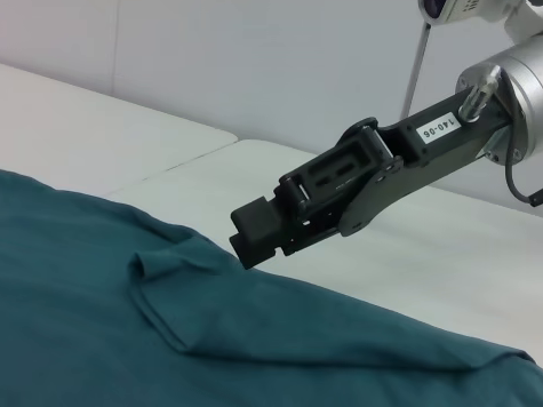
Operator: Distance from camera to the spot at pixel x=101, y=397: does it exceed 500 mm?
Robot: nope
Operator: how far apart the spot at pixel x=311, y=132 and the spot at pixel x=538, y=353
Use a full sentence.
Robot: The distance from the spot at pixel x=311, y=132 to the spot at pixel x=538, y=353 is 429 mm.
Operator: Tell which is farther away: the spot at pixel x=384, y=74 or the spot at pixel x=460, y=383. Use a full sentence.
Robot: Comparing the spot at pixel x=384, y=74 with the spot at pixel x=460, y=383, the object at greater depth is the spot at pixel x=384, y=74.
